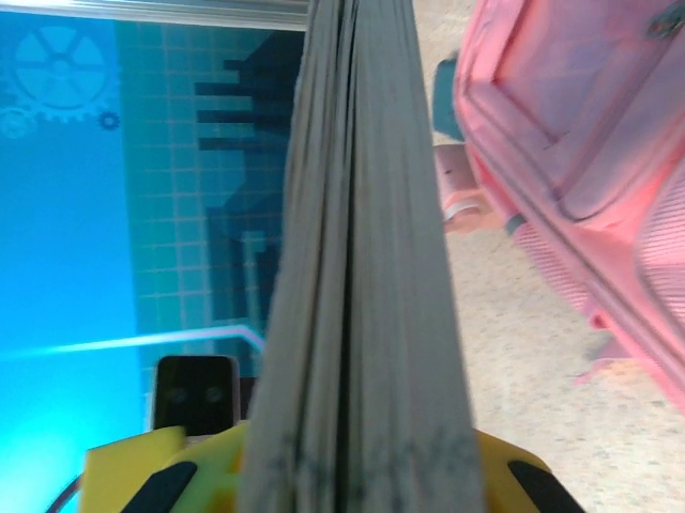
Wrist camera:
[INFO] pixel x=483, y=198 distance from lens: 34.9 centimeters
[INFO] estimated depth of pixel x=115, y=359: 60.5 centimeters
[INFO] pixel x=61, y=141 depth estimate: 59.9 centimeters
[INFO] pixel x=47, y=128 camera range: 59.5 centimeters
[INFO] estimated depth of pixel x=52, y=486: 58.1 centimeters
